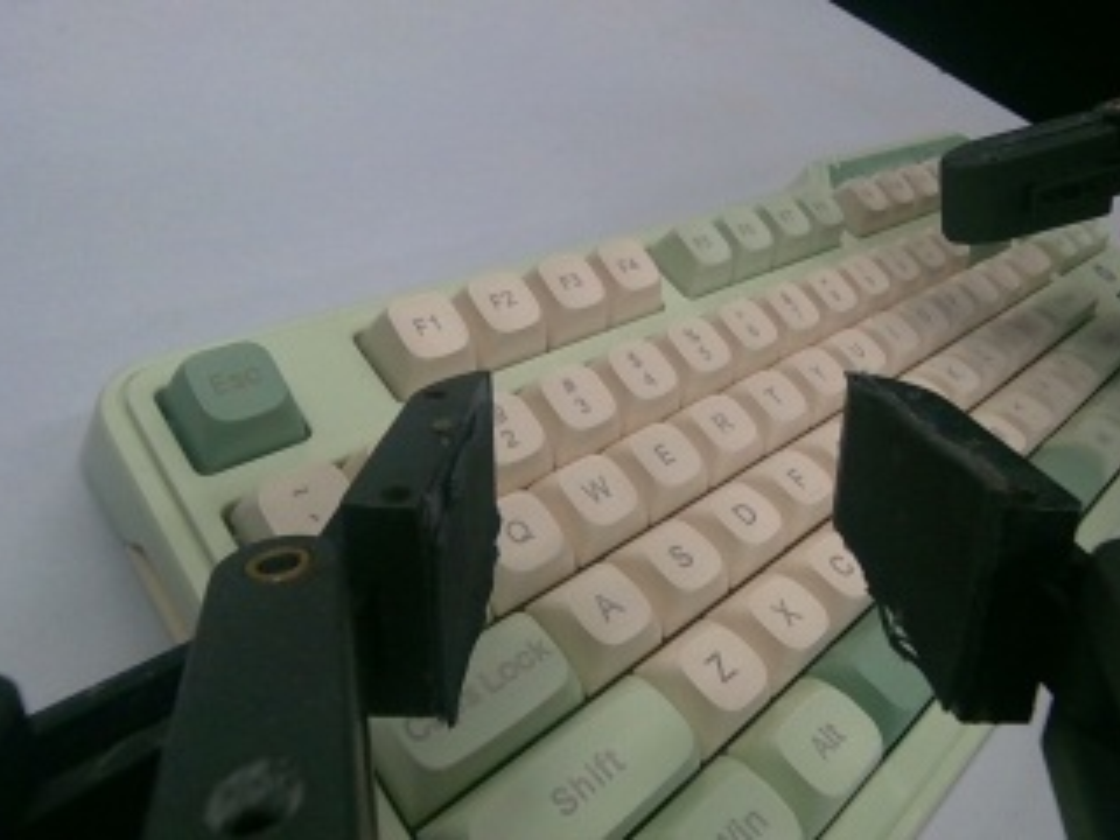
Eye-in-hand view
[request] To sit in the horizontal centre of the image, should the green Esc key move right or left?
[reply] right
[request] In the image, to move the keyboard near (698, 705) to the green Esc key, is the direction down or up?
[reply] up
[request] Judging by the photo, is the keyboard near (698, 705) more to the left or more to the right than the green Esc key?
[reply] right
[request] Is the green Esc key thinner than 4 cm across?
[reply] yes
